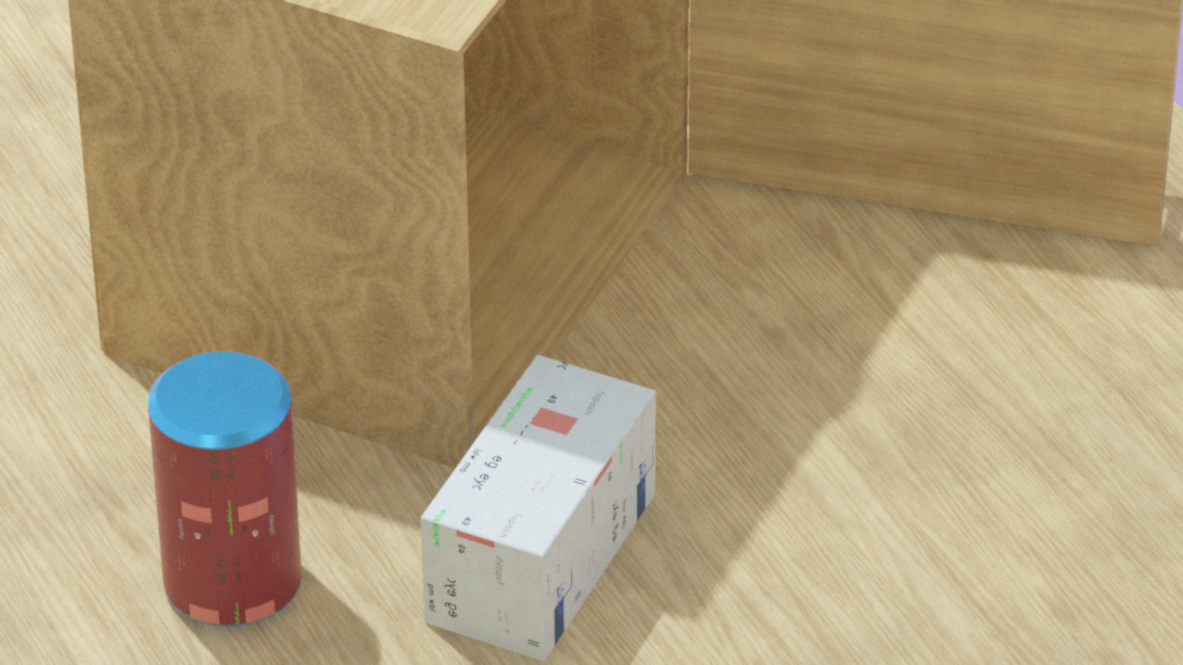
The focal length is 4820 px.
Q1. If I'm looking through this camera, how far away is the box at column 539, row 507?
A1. 2.24 m

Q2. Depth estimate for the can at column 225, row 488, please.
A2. 2.21 m

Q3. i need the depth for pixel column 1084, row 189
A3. 2.47 m

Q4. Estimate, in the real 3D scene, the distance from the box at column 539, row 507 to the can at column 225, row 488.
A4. 0.15 m

